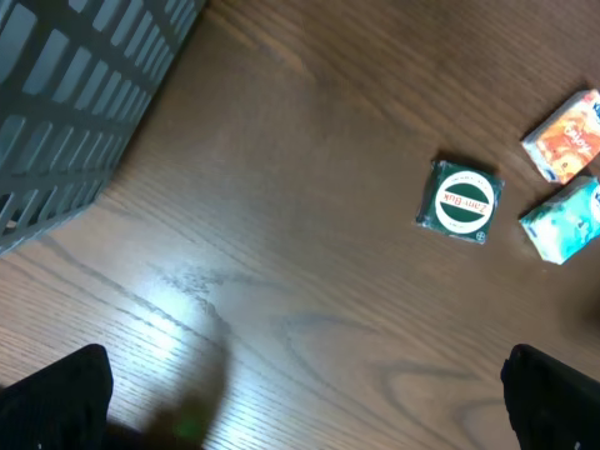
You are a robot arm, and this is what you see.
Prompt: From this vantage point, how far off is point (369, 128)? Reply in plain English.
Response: The camera is separated from point (369, 128) by 37.4 centimetres.

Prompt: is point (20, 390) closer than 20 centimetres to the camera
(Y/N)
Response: Y

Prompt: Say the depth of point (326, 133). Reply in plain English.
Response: From where the picture was taken, point (326, 133) is about 37.2 centimetres away.

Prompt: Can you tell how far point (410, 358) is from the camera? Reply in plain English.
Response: The distance between the lens and point (410, 358) is 40.5 centimetres.

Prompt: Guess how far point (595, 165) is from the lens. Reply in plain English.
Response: The depth of point (595, 165) is 39.5 centimetres.

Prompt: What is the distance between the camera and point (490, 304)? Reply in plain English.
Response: The scene depth at point (490, 304) is 40.4 centimetres.

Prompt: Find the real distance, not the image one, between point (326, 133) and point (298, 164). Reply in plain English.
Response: The vector from point (326, 133) to point (298, 164) has a length of 3.9 centimetres.

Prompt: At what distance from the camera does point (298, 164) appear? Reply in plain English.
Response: The picture puts point (298, 164) at a depth of 37.3 centimetres.

